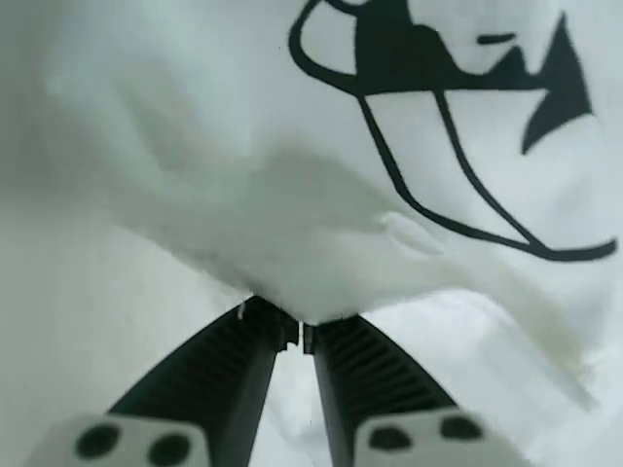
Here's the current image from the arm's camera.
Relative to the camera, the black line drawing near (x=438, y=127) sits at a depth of 130 millimeters.
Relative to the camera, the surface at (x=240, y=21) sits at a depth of 118 millimeters.
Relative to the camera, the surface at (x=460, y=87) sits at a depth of 125 millimeters.
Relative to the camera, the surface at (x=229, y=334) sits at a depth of 108 millimeters.
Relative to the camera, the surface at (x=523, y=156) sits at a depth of 133 millimeters.
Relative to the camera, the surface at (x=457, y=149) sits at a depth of 132 millimeters.
